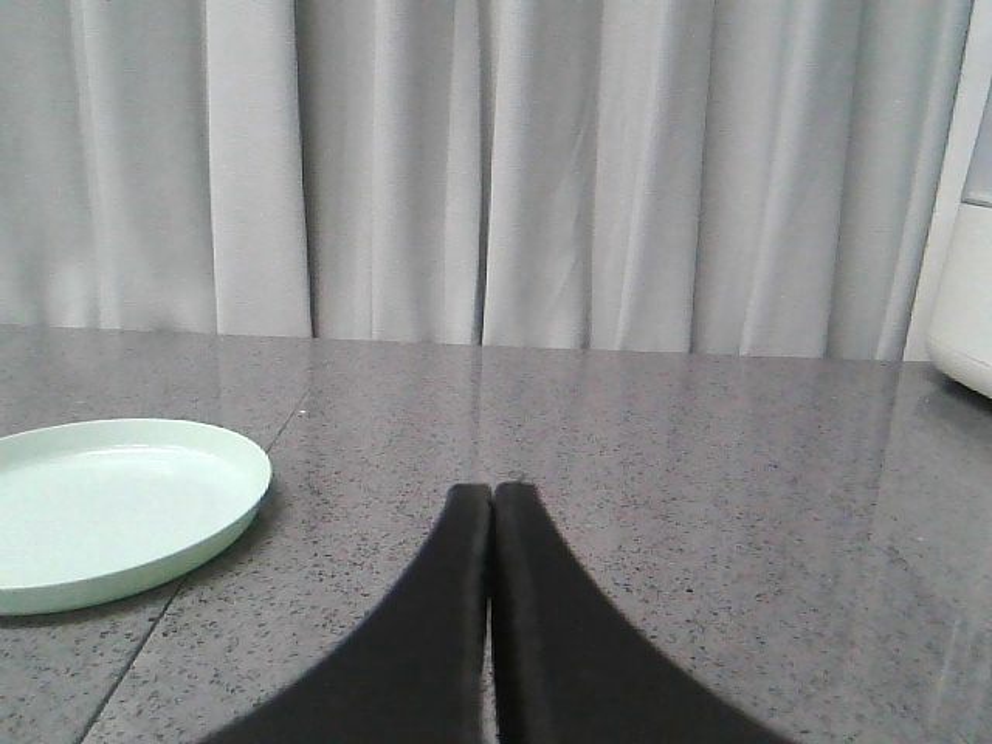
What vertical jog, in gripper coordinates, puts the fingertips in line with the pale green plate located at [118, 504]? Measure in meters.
It's 0.160 m down in the gripper's frame.
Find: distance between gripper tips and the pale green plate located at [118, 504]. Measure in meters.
It measures 0.360 m.
